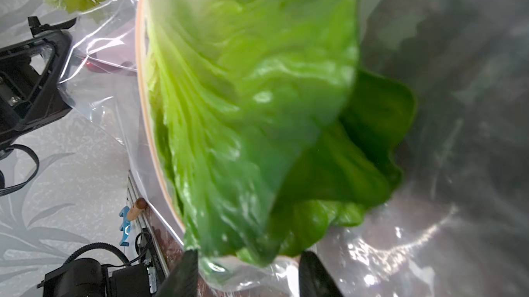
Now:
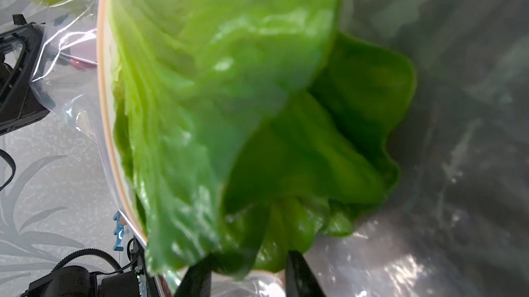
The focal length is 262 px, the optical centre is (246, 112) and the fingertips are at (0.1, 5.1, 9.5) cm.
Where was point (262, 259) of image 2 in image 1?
[282, 246]
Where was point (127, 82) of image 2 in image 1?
[167, 96]
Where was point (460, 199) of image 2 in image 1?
[449, 183]
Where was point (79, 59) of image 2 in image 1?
[103, 62]
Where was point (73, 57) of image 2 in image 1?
[99, 60]
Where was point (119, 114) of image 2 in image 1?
[158, 123]
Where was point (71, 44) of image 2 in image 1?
[98, 49]
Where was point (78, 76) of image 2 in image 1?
[103, 78]
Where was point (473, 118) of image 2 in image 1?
[459, 117]
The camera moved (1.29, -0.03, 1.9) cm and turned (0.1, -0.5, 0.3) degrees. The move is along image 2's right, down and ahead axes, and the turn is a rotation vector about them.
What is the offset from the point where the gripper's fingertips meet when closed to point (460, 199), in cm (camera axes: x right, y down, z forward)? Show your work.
Match in image 1: (449, 183)
Lens distortion: small
Without the rotation = (449, 183) rotated by (-0.1, 0.5, -0.3) degrees = (453, 183)
Disparity in y = 183 - 199 = -16 px
Pixels from centre = 183 - 112 = 71 px
Depth = (focal length * move down - pixels from centre * move ahead) / disparity = (262 * (-0.03) - 71 * 1.9) / (-16) = (-7.86 - 134.9) / (-16) = -142.76 / (-16) = 8.9 cm
Right of the camera: about 7.3 cm
Down from the camera: about 2.8 cm
From the fingertips = (right, down, depth) - fingertips = (7.3, 2.8, 8.9) - (0.1, 5.1, 9.5) = (7.2, -2.3, -0.6) cm
Between the fingers? no
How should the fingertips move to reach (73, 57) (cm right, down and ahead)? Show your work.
Match in image 1: (99, 60)
Lens distortion: small
Without the rotation = (99, 60) rotated by (-0.1, 0.5, -0.3) degrees = (102, 61)
Disparity in x = 102 - 73 = 29 px
Pixels from centre = 102 - 246 = -144 px
Depth = (focal length * move right - pixels from centre * move ahead) / disparity = (262 * 1.29 - (-144) * 1.9) / 29 = (337.98 - (-273.6)) / 29 = 611.58 / 29 = 21.1 cm
Right of the camera: about -13.9 cm
Down from the camera: about -4.1 cm
From the fingertips = (right, down, depth) - fingertips = (-13.9, -4.1, 21.1) - (0.1, 5.1, 9.5) = (-14.0, -9.2, 11.6) cm
Between the fingers? no
